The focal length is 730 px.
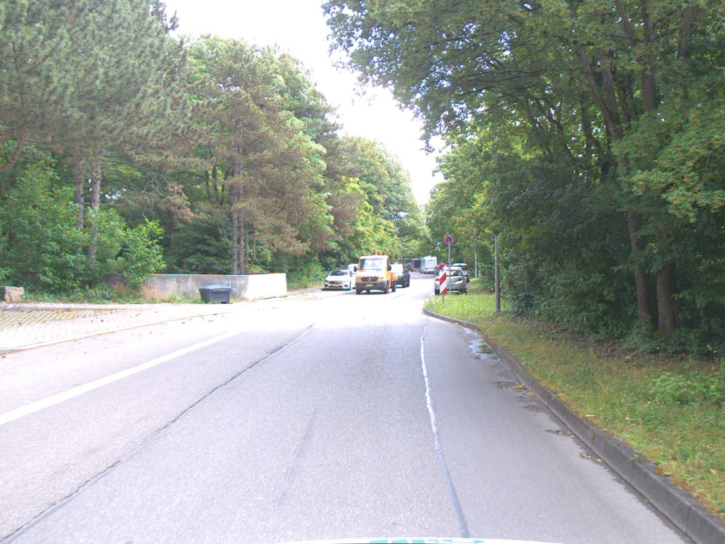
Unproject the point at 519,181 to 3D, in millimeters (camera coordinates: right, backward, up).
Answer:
(2900, -13466, 1608)

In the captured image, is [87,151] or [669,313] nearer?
[669,313]

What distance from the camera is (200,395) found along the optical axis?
884 cm

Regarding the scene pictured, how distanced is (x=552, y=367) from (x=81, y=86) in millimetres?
15382

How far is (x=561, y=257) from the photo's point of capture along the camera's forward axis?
47.1 feet

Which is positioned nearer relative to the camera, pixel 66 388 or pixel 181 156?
pixel 66 388

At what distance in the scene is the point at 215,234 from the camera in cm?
4228

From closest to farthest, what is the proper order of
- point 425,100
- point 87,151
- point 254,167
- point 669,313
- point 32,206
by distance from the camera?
1. point 669,313
2. point 425,100
3. point 87,151
4. point 32,206
5. point 254,167

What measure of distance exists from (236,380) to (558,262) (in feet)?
22.3

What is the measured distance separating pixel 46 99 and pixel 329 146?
102 feet

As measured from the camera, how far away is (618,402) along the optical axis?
21.8 ft

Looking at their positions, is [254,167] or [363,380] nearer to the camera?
[363,380]

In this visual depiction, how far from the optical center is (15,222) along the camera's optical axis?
27.8 metres

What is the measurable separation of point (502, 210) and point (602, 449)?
8628mm

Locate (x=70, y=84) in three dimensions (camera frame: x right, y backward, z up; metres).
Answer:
(-7.30, -18.54, 4.46)

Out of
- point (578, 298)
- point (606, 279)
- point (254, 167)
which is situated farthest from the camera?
point (254, 167)

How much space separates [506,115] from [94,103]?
12.0 metres

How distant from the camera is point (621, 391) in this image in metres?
7.48

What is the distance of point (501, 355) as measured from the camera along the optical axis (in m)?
12.7

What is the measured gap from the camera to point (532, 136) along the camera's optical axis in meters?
15.5

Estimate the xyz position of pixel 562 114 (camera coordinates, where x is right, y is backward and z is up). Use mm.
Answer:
(4545, -16494, 3424)

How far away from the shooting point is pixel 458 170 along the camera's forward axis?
116ft

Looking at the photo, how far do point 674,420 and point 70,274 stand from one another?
79.7 feet
